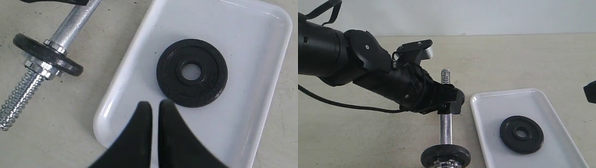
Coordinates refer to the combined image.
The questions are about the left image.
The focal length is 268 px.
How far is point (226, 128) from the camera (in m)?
0.335
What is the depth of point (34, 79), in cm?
30.0
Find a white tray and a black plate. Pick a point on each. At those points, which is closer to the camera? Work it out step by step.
White tray: at (228, 21), depth ≈ 39.3 cm
Black plate: at (209, 78), depth ≈ 35.0 cm
Comparison: 35.0 < 39.3
Answer: black plate
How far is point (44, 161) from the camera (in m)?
0.346
